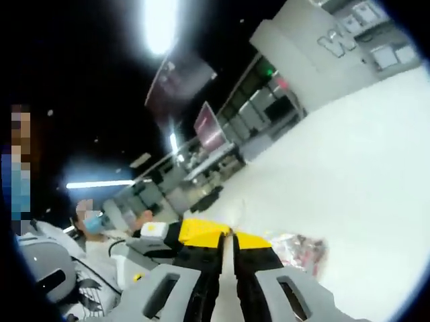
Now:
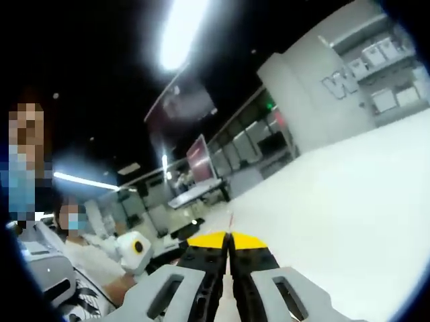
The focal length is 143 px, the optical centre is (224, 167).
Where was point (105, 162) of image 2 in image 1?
[115, 160]
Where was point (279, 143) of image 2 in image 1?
[286, 108]
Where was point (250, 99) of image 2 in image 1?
[248, 68]
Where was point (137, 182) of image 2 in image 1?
[151, 172]
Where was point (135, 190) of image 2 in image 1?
[150, 180]
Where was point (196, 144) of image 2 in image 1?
[202, 112]
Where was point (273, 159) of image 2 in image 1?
[282, 124]
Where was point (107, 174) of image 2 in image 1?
[119, 171]
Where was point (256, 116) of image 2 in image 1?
[258, 84]
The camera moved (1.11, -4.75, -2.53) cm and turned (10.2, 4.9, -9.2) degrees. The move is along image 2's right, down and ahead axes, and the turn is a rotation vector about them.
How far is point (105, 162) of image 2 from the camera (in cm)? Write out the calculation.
Same point in image 1: (115, 160)
Lens distortion: too large to triangulate
Depth by eye ≈ 293.7 cm
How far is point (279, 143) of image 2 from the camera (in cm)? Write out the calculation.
Same point in image 1: (286, 108)
Lens distortion: too large to triangulate
Depth by eye ≈ 296.9 cm
